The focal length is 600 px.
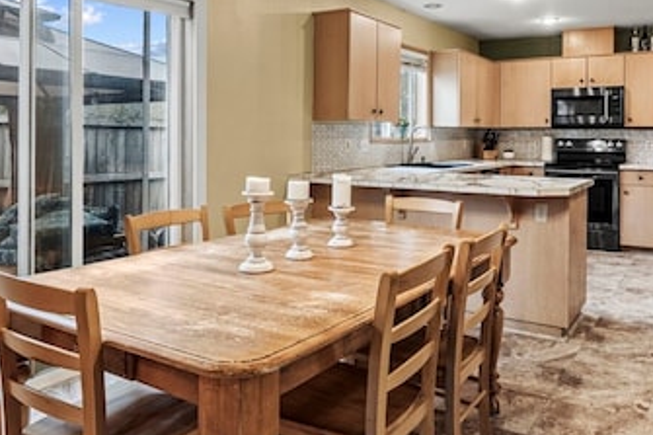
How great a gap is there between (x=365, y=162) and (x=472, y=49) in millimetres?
3075

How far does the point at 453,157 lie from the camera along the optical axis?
7017 mm

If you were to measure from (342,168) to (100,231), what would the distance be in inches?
88.7

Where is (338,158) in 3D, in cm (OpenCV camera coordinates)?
(10, -50, 494)

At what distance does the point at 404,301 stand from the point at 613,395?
1923 mm

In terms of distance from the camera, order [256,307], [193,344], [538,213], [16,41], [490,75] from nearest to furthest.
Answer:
[193,344]
[256,307]
[16,41]
[538,213]
[490,75]

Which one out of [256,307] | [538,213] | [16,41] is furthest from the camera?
[538,213]

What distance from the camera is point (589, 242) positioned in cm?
646

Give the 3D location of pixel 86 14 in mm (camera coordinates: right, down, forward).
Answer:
(-1211, -1031, 2981)

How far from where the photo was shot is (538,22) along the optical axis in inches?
248

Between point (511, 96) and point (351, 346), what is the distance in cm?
615

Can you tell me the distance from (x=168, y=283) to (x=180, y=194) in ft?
5.80

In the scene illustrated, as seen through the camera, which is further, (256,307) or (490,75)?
(490,75)

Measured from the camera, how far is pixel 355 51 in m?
4.39

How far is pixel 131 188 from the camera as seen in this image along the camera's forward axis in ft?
11.2

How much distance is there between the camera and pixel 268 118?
13.4ft

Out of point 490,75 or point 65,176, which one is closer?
point 65,176

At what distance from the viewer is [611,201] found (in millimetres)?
6348

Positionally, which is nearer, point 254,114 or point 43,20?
point 43,20

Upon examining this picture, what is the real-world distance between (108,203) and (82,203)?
0.67 feet

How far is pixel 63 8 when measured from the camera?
2.87m

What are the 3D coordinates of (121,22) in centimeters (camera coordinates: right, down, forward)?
(-110, -106, 318)

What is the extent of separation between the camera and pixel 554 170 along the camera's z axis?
6.77m
